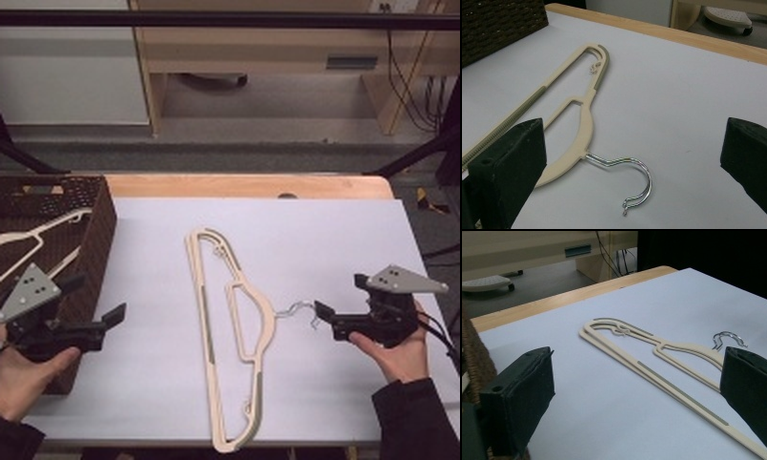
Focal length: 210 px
The z-distance from the camera to the surface at (487,331) is 395 mm.
In camera coordinates, the surface at (759,390) has a depth of 74 mm.
The surface at (687,277) lies at roughly 614 mm from the camera.
